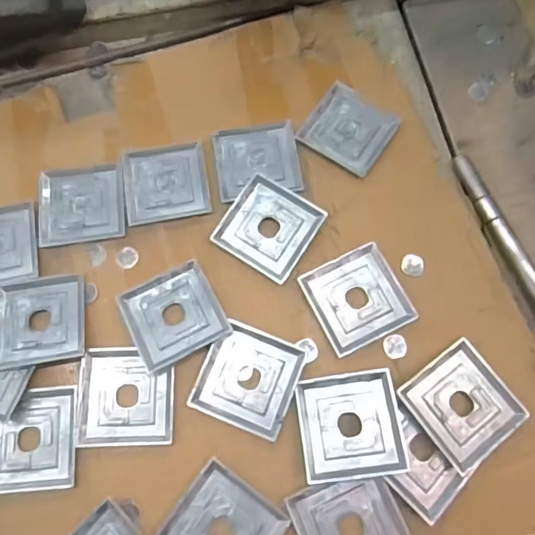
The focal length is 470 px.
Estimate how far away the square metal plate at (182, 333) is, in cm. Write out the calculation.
Endpoints: (131, 339), (216, 296)
Physical span: about 9.5 cm
Apparent span = sqrt((216 - 131)^2 + (339 - 296)^2) = 95 px
Distance from the camera = focal length * physical span / apparent span = 470 * 9.5 / 95 = 47.0 cm
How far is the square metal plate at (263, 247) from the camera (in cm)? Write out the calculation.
Endpoints: (233, 202), (306, 249)
Physical span: about 9.2 cm
Apparent span = sqrt((306 - 233)^2 + (249 - 202)^2) = 87 px
Distance from the camera = focal length * physical span / apparent span = 470 * 9.2 / 87 = 49.7 cm
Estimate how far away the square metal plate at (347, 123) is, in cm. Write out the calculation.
Endpoints: (314, 108), (383, 150)
Physical span: about 9.2 cm
Apparent span = sqrt((383 - 314)^2 + (150 - 108)^2) = 81 px
Distance from the camera = focal length * physical span / apparent span = 470 * 9.2 / 81 = 53.4 cm
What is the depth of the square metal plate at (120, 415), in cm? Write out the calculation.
Endpoints: (126, 347), (126, 446)
Physical span: about 9.5 cm
Apparent span = 446 - 347 = 99 px
Distance from the camera = focal length * physical span / apparent span = 470 * 9.5 / 99 = 45.1 cm
